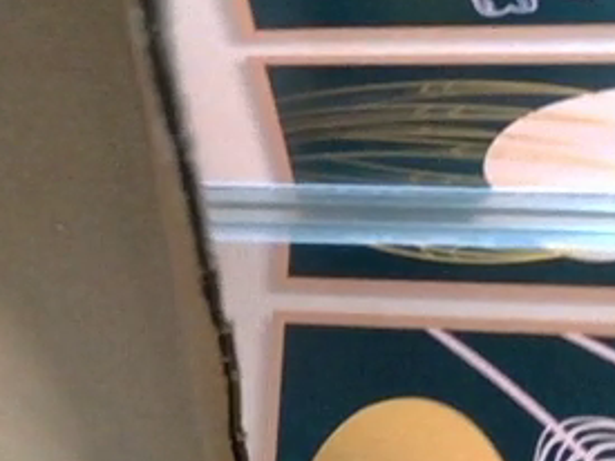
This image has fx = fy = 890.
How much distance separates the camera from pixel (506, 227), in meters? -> 0.813 m
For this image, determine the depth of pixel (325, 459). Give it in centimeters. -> 76.7 cm
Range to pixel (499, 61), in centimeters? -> 60.2 cm
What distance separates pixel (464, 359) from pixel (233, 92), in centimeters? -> 31.6 cm
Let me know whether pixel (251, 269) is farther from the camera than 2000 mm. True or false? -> false
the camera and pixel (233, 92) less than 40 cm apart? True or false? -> false
